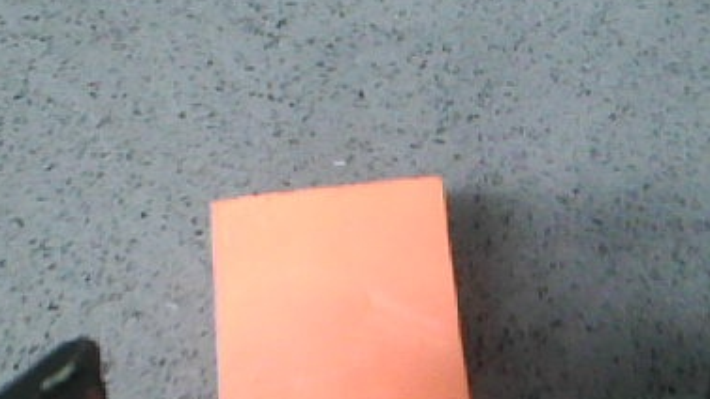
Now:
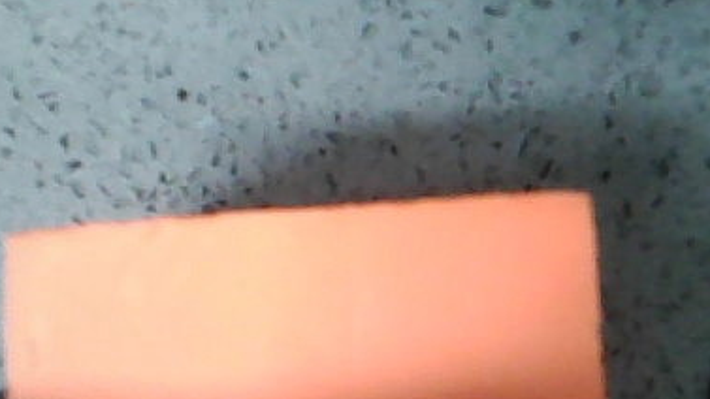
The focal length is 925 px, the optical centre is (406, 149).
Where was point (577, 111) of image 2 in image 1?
[462, 195]
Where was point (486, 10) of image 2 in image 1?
[412, 148]
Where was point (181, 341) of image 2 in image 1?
[282, 238]
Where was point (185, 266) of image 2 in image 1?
[283, 211]
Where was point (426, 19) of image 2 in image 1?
[381, 154]
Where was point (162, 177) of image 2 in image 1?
hidden
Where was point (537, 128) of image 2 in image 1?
hidden
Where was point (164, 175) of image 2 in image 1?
hidden
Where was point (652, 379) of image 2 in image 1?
[511, 328]
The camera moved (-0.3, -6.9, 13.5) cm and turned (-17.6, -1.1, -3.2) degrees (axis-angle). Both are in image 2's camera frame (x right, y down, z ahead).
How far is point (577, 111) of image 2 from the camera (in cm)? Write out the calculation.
Match in image 1: (462, 195)
Lens distortion: small
Corrected for the turn = (462, 195) rotated by (17.6, 1.1, 3.2) degrees = (488, -91)
Shift in y = -91 - 111 = -202 px
Pixels from centre = -91 - 149 = -240 px
Depth = (focal length × move down - pixels from centre × move ahead) / shift = (925 × (-6.9) - (-240) × 13.5) / (-202) = (-6382.5 - (-3240)) / (-202) = -3142.5 / (-202) = 15.6 cm
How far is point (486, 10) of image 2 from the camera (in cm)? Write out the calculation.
Match in image 1: (412, 148)
Lens distortion: small
Corrected for the turn = (412, 148) rotated by (17.6, 1.1, 3.2) degrees = (439, -145)
Shift in y = -145 - 10 = -155 px
Pixels from centre = -145 - 149 = -294 px
Depth = (focal length × move down - pixels from centre × move ahead) / shift = (925 × (-6.9) - (-294) × 13.5) / (-155) = (-6382.5 - (-3969)) / (-155) = -2413.5 / (-155) = 15.6 cm
